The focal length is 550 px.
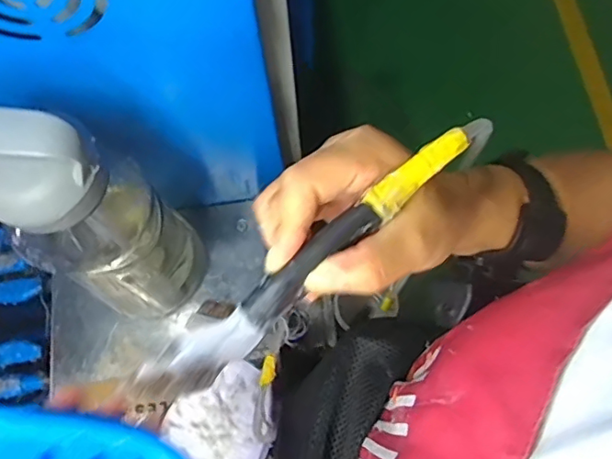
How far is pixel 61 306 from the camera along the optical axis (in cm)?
60.0

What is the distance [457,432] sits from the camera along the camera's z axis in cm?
26.5

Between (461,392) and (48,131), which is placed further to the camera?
(48,131)

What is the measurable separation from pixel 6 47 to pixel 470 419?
345 millimetres

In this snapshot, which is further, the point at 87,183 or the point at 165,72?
the point at 165,72

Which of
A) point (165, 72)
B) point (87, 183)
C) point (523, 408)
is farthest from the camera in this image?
point (165, 72)

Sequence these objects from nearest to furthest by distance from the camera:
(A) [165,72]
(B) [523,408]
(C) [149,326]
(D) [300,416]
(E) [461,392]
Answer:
1. (B) [523,408]
2. (E) [461,392]
3. (A) [165,72]
4. (D) [300,416]
5. (C) [149,326]

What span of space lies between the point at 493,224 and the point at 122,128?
12.12 inches

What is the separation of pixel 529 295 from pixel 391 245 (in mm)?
109

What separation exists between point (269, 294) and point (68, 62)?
238 millimetres

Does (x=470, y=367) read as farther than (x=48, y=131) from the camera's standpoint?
No

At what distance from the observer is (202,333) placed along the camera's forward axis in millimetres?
229

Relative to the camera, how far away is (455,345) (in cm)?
30.2

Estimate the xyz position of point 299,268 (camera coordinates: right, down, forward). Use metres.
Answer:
(-0.003, 0.016, 0.230)

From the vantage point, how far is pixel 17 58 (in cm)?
35.3

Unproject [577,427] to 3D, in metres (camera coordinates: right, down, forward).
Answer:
(0.112, 0.081, 0.226)

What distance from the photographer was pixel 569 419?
0.23 metres

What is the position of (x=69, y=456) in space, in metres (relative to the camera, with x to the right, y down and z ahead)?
(-0.116, 0.112, 0.269)

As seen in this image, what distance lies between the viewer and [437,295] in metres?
0.34

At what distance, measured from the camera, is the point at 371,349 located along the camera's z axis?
0.44 meters

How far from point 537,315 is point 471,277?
59mm

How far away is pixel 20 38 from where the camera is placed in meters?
0.34

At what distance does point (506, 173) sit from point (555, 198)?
1.38 inches
